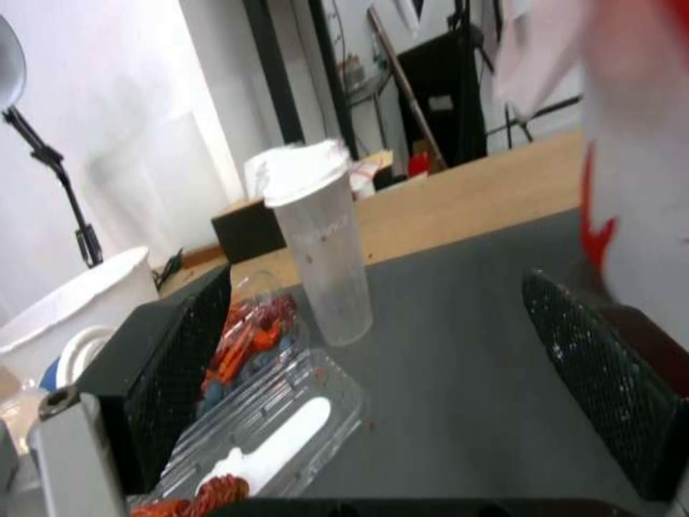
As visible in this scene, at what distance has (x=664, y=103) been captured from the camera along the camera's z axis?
0.14 metres

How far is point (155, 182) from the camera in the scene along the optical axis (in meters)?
0.81

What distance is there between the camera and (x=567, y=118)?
2.38m

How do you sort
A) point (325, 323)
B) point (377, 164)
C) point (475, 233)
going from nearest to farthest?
point (325, 323) < point (475, 233) < point (377, 164)

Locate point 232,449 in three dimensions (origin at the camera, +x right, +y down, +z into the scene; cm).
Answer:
(-10.3, 12.7, 31.5)

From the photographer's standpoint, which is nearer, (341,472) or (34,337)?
(341,472)

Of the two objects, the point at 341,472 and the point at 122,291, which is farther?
the point at 122,291

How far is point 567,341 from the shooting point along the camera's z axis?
0.10 metres

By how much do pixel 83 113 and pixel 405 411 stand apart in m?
0.89

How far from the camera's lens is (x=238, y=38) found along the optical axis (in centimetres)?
81.5

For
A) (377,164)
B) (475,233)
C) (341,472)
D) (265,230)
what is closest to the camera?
(341,472)

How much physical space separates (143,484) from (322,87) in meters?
1.33

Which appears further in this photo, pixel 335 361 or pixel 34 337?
pixel 34 337

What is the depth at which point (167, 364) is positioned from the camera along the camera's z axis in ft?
0.27

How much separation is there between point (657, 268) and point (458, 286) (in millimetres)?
207

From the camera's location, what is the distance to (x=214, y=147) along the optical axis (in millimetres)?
726

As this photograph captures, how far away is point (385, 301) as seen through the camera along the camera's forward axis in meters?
0.41

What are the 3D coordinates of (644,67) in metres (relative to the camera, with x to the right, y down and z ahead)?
(0.128, -0.062, 0.148)

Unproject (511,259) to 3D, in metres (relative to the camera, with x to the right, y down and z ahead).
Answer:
(0.179, -0.002, 0.377)

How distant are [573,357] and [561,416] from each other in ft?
0.54

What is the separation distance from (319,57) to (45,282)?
3.337ft

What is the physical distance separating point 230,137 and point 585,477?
742mm

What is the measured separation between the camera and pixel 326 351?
14.81 inches
